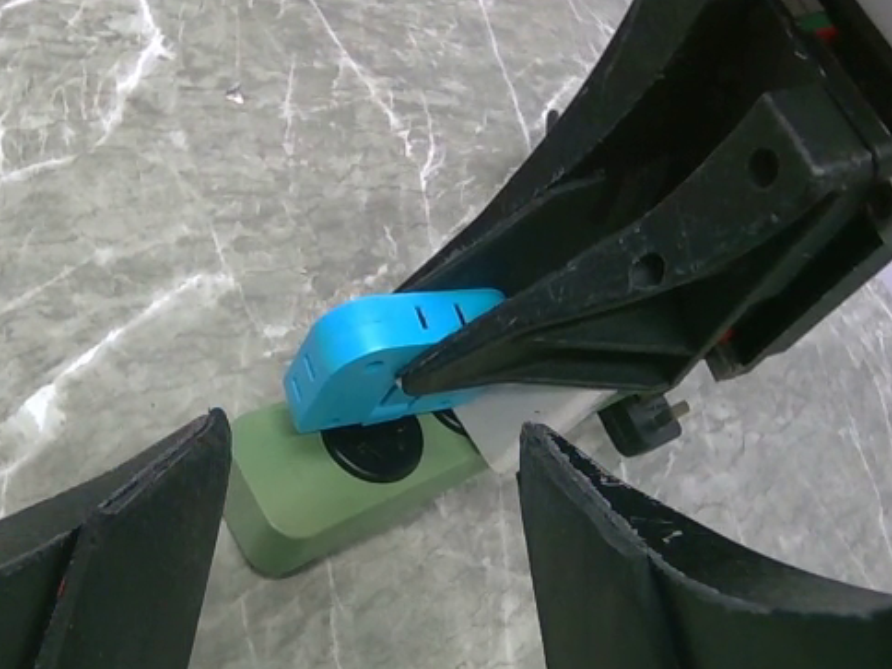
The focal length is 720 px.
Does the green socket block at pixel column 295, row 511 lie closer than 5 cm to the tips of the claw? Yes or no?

No.

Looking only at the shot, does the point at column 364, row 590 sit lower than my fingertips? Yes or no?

Yes.

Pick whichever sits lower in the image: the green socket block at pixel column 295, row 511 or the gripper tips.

The green socket block at pixel column 295, row 511.

